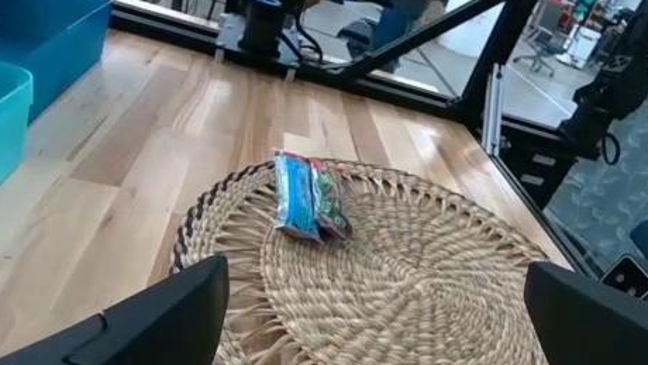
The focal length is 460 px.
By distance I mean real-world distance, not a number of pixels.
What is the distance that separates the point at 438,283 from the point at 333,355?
130mm

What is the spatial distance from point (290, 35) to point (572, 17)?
4.252 metres

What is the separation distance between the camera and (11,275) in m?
0.269

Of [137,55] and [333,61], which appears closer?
[137,55]

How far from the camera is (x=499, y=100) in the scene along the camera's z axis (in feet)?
2.430

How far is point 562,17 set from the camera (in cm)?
411.9

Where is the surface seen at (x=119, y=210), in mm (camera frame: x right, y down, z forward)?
(-152, 21, 345)

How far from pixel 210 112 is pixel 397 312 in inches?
12.94

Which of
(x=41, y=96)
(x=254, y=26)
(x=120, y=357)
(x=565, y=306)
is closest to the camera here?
(x=120, y=357)

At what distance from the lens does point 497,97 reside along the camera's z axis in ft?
2.434

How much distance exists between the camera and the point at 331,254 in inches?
14.22

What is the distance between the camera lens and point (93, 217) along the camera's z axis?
0.331 metres

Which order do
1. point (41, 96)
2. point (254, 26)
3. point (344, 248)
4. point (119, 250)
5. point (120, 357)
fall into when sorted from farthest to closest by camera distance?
point (254, 26), point (41, 96), point (344, 248), point (119, 250), point (120, 357)

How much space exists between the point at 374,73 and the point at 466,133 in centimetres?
18.6

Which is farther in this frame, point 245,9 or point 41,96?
point 245,9

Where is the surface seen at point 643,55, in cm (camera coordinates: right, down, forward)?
(53.9, -21.4, 74.8)

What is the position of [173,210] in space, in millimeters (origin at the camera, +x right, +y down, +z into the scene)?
(-117, 22, 363)

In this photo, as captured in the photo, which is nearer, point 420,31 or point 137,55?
point 137,55

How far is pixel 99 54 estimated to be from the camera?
0.566 metres

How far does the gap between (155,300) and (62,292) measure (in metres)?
0.229

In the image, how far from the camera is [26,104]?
34.1 cm

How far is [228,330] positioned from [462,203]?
0.319 metres

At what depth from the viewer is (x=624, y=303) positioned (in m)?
0.079
